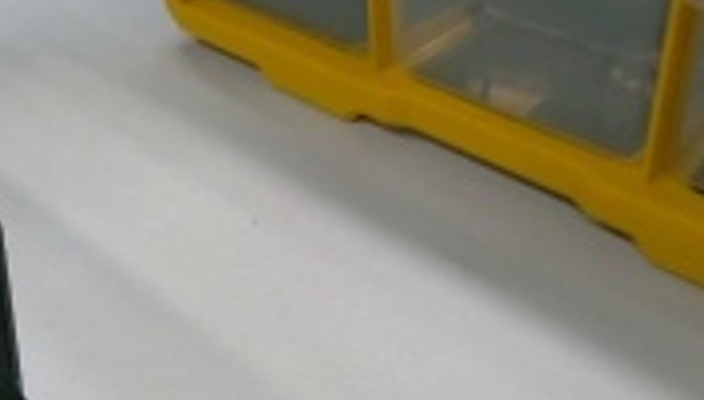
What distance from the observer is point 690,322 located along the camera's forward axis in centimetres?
26.1

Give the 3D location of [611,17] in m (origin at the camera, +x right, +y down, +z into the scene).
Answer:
(0.080, -0.057, 0.266)

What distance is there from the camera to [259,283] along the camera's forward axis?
11.43 inches

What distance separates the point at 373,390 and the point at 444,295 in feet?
0.147

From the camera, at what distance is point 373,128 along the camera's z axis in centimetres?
36.1

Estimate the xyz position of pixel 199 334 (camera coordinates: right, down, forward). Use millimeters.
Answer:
(-48, 43, 273)

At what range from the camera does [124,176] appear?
1.136 feet

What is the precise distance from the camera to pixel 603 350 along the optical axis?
0.836 feet

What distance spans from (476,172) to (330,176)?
56mm

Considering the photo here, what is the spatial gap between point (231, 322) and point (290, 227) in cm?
4.9

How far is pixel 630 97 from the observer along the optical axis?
27.5cm

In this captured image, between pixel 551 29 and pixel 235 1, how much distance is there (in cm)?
17.6

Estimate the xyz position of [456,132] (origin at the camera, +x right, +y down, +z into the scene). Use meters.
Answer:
(0.040, -0.025, 0.326)

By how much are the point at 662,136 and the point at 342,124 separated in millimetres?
140

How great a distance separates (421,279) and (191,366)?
7.9 centimetres

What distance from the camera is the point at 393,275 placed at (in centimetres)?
28.8

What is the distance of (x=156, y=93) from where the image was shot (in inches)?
15.72

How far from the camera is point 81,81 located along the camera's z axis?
0.414 meters

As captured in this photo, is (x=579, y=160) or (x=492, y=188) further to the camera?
(x=492, y=188)

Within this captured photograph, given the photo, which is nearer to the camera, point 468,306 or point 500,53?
point 468,306
